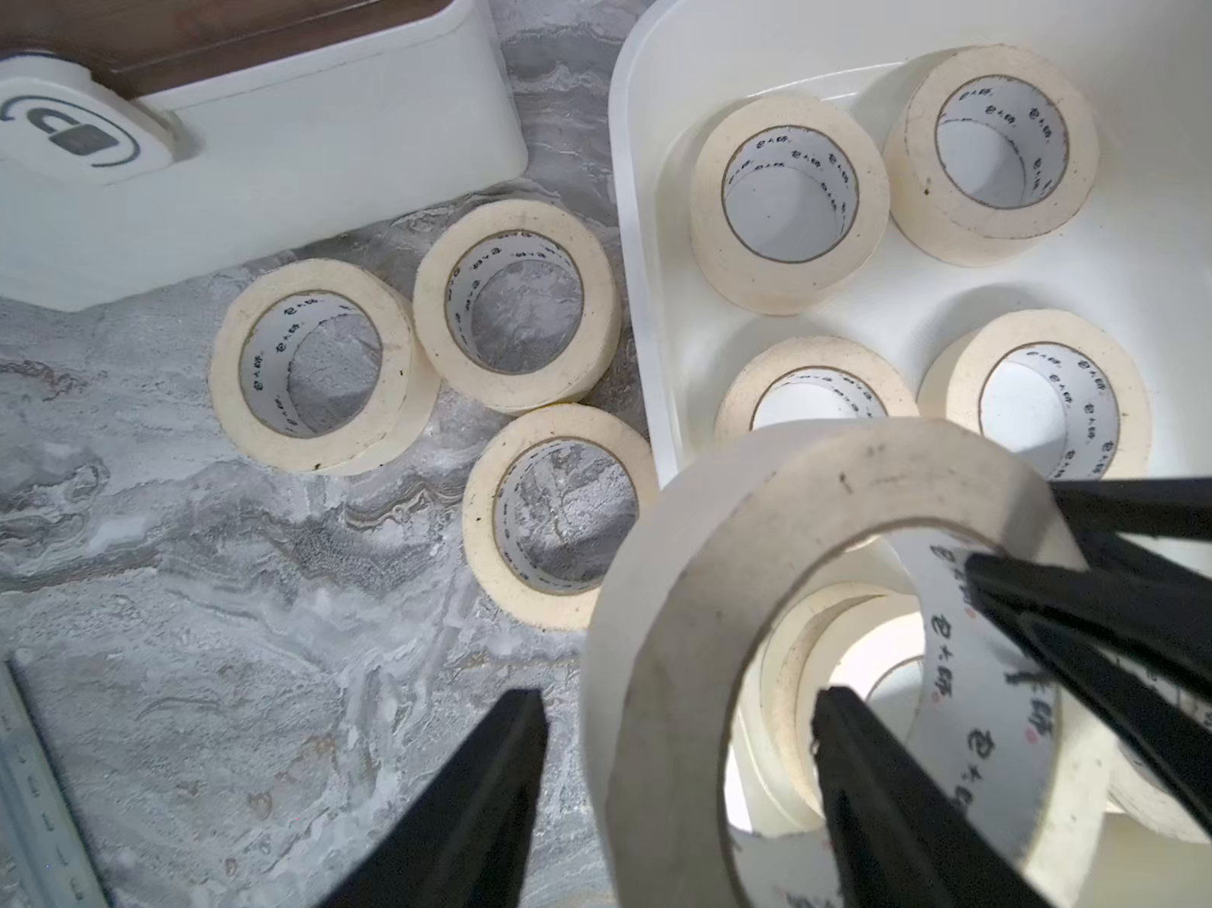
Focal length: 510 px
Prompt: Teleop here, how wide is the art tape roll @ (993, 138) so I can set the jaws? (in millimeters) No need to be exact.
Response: 113 mm

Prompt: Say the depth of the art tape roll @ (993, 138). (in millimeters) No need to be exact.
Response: 339 mm

